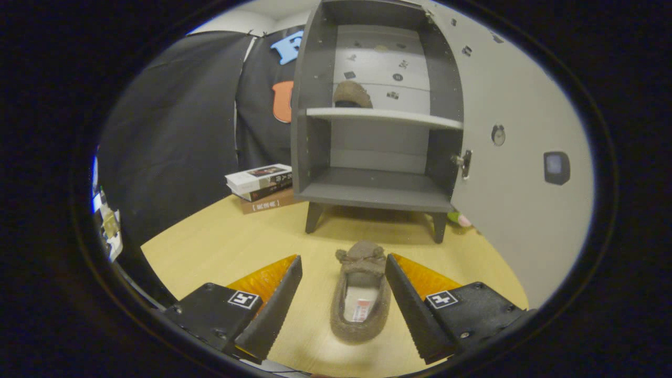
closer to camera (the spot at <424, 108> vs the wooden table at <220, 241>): the wooden table at <220, 241>
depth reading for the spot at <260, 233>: 41.7 cm
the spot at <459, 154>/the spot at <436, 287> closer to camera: the spot at <436, 287>
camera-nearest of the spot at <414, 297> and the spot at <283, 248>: the spot at <414, 297>
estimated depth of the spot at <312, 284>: 27.4 cm
